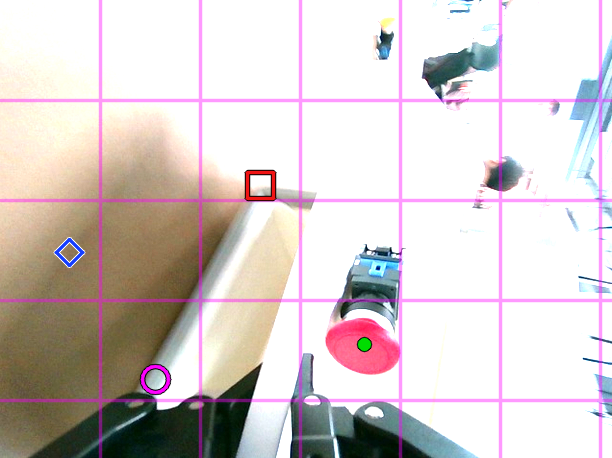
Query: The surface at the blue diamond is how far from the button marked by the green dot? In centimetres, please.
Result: 17.0
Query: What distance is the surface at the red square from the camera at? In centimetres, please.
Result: 39.3
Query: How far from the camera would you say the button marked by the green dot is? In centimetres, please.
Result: 18.3
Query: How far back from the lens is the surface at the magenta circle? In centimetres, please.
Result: 27.7
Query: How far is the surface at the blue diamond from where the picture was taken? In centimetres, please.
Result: 20.9
